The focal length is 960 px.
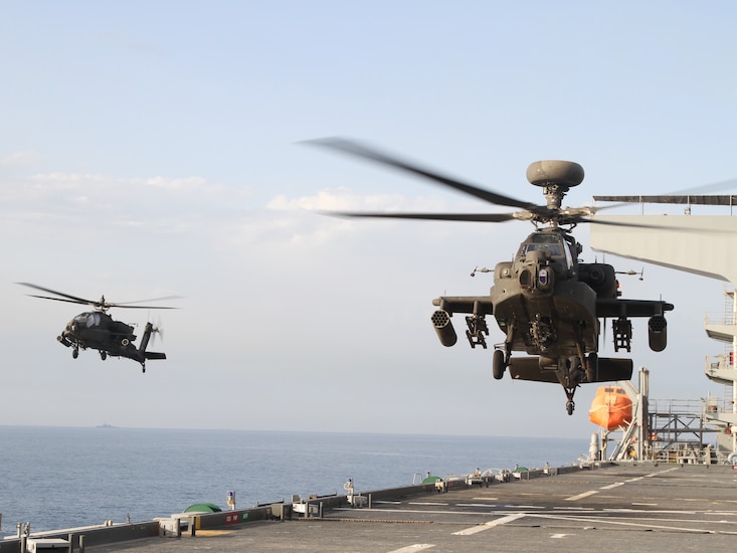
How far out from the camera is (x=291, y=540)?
968 inches

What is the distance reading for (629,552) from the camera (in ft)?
74.6

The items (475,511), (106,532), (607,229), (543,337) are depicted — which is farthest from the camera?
(607,229)

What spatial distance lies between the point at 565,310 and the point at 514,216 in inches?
144

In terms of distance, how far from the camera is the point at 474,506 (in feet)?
119

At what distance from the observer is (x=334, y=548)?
74.3ft

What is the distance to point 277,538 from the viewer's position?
82.4ft

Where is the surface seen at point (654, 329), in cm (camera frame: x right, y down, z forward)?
(934, 173, 3138)

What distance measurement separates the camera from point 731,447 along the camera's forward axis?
75.1 meters

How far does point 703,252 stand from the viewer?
69722mm

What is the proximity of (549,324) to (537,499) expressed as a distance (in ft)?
46.4

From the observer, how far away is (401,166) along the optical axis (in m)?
21.9

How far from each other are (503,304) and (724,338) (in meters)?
51.4

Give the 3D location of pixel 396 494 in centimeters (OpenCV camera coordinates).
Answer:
(116, 898, 3965)

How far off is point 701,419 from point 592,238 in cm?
1828

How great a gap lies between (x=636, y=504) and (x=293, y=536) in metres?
17.9

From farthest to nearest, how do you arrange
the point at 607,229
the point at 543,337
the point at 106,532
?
1. the point at 607,229
2. the point at 543,337
3. the point at 106,532

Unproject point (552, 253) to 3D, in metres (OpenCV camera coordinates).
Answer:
(5.35, -0.66, 27.90)

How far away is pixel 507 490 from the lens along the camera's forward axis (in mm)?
45491

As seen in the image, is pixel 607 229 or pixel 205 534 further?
pixel 607 229

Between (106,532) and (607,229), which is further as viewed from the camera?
(607,229)

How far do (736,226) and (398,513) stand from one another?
46363 millimetres
